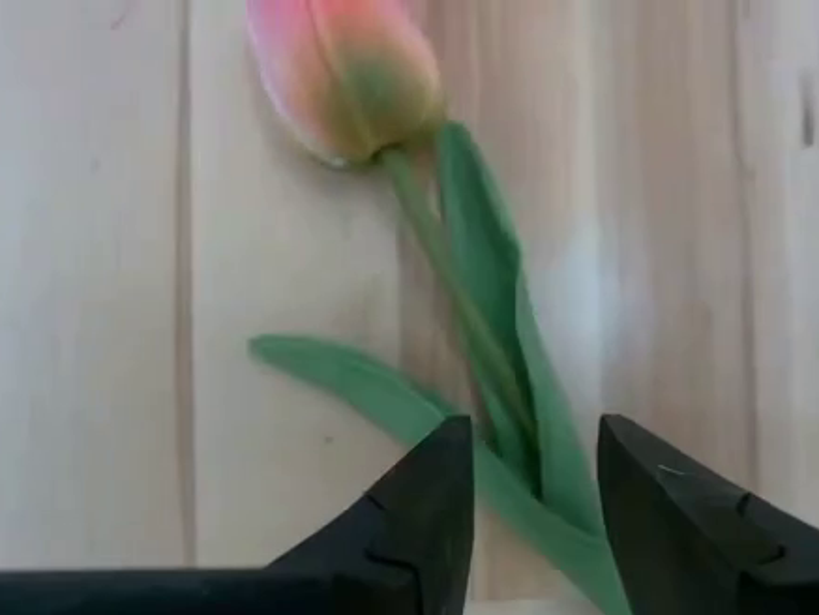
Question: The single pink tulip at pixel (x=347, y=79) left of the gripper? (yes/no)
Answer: Yes.

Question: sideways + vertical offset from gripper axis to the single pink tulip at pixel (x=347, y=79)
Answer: Left: 3.6 centimetres, then up: 6.2 centimetres.

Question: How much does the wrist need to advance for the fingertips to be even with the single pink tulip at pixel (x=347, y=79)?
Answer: 2.9 centimetres.

